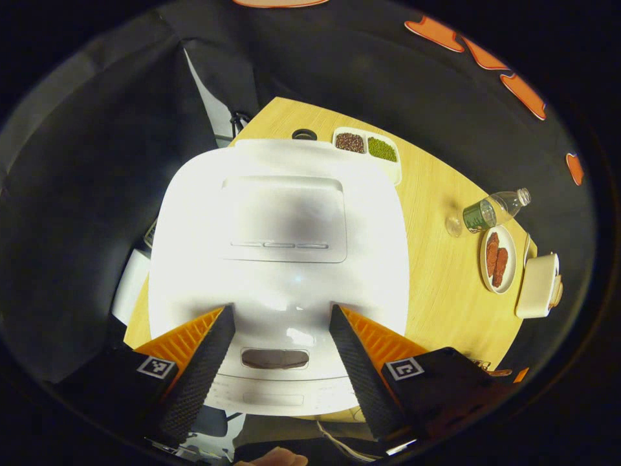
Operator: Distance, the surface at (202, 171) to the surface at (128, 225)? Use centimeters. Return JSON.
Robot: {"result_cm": 72.8}
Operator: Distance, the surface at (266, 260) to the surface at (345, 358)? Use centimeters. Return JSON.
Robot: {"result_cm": 11.1}
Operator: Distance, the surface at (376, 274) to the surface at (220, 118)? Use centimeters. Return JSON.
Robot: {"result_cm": 104.1}
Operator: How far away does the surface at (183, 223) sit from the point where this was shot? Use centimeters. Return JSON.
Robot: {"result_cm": 17.3}
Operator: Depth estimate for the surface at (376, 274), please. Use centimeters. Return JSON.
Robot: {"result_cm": 18.2}
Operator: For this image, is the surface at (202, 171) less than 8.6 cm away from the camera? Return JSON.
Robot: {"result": false}
